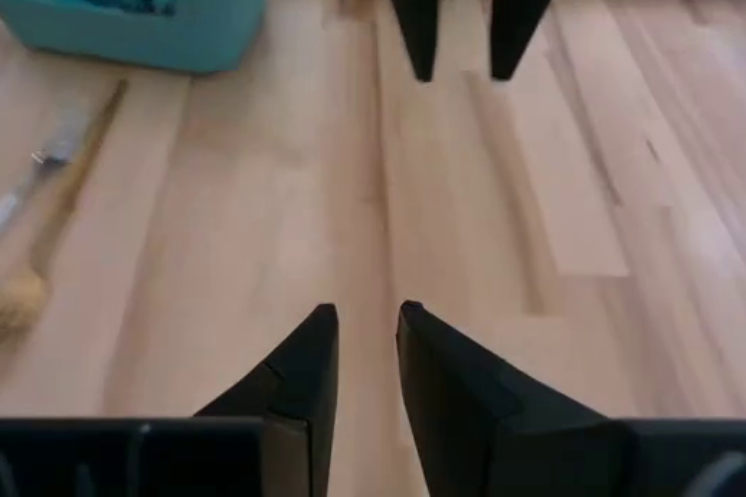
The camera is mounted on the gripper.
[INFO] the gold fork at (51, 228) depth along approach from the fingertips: 6.1 inches
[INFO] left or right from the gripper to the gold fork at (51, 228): left
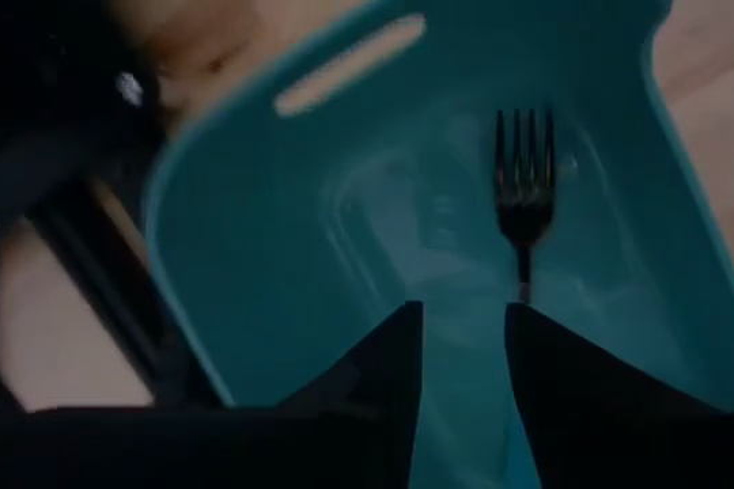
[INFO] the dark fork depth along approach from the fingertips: 2.9 inches
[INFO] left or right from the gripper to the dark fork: right
